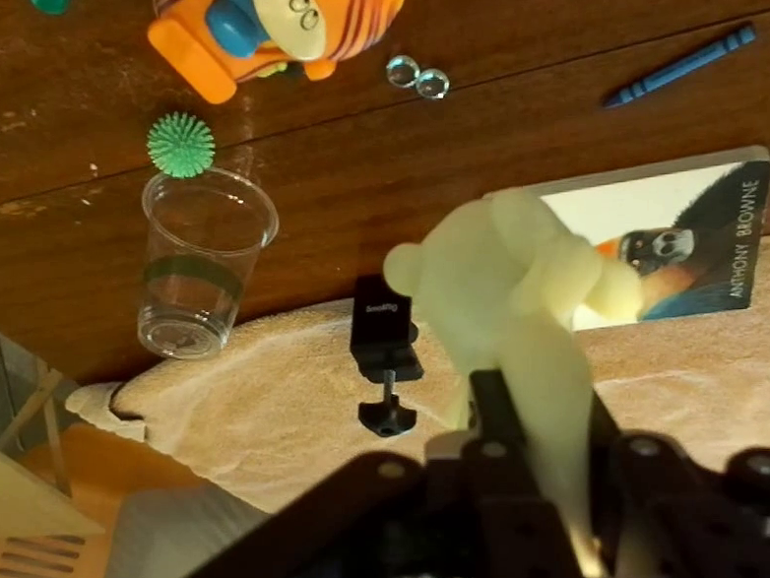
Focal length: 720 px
- how wide would u say the green spiky ball is
- 4.0 centimetres.
- Camera-to-green spiky ball range?
- 42.7 centimetres.
